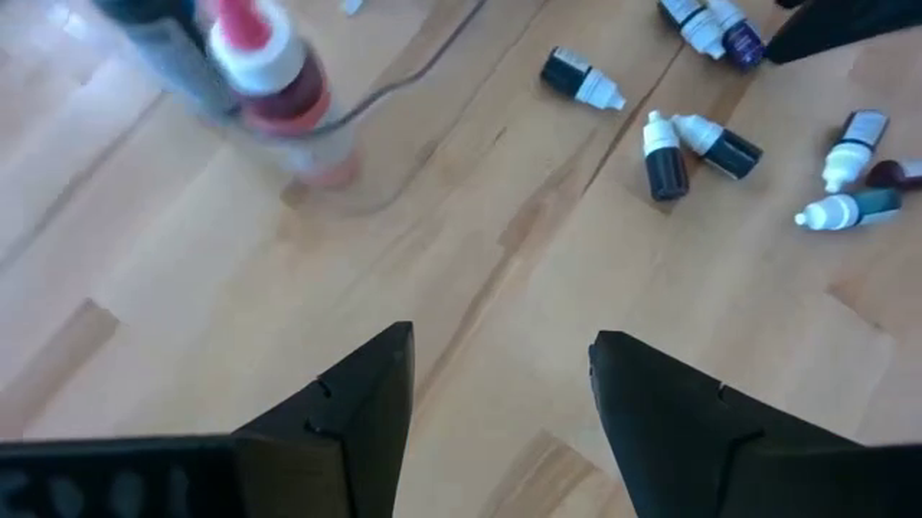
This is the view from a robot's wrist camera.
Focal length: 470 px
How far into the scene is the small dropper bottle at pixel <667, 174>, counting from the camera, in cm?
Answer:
24
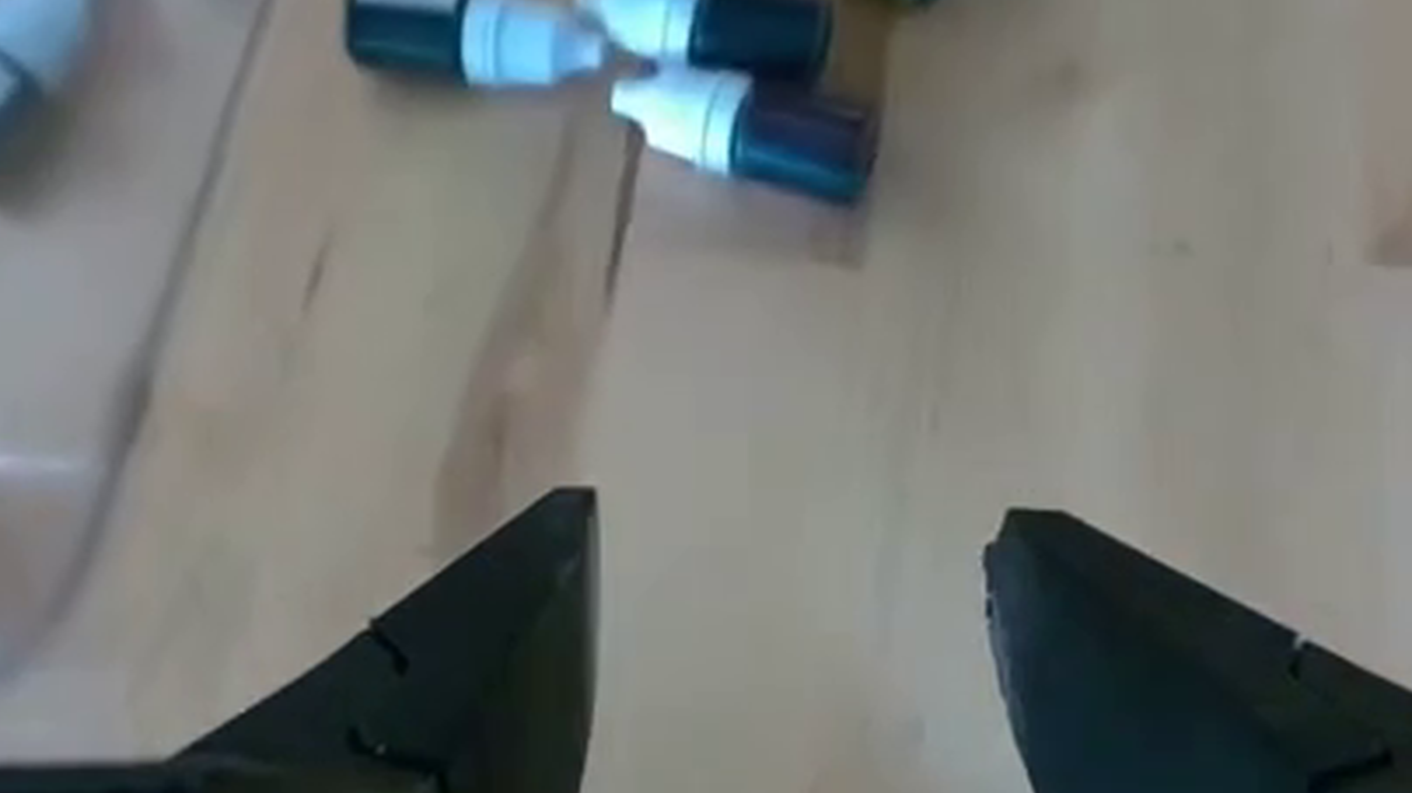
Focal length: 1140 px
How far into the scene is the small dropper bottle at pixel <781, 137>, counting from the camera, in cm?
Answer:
20
